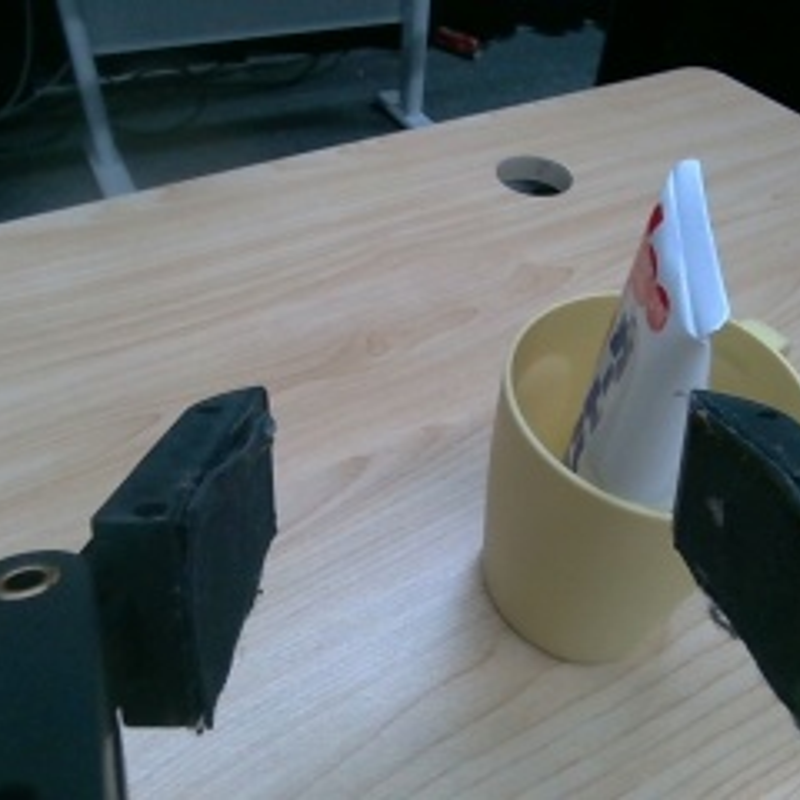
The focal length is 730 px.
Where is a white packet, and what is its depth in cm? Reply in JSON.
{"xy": [675, 308], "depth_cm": 13.7}
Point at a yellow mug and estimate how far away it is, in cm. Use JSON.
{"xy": [591, 581], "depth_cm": 20.1}
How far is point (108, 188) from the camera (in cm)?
148.1
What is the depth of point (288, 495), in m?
0.287
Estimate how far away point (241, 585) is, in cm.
8.6
